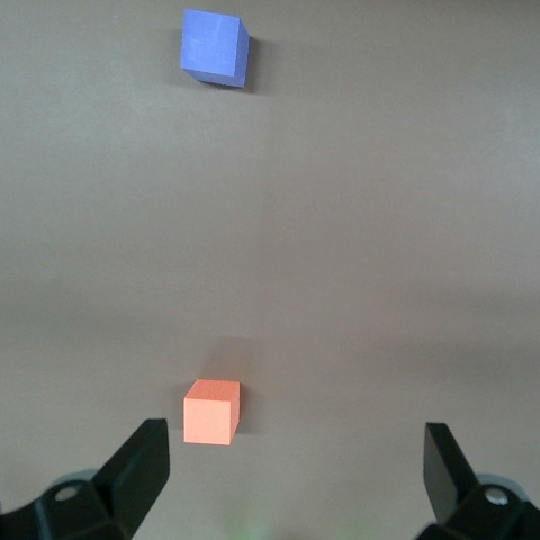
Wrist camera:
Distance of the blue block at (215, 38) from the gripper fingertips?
roughly 448mm
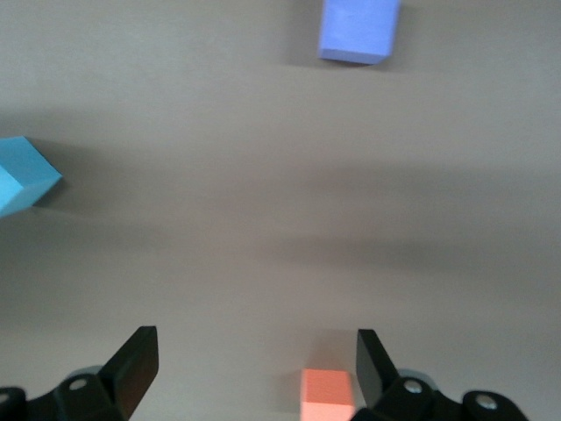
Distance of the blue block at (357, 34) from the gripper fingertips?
roughly 259mm
